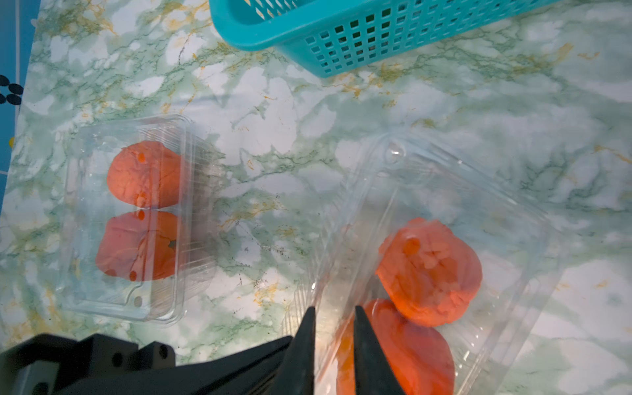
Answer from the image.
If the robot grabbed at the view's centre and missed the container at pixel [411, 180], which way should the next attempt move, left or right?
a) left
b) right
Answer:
b) right
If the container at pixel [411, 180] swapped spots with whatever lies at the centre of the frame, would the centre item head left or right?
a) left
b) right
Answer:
b) right
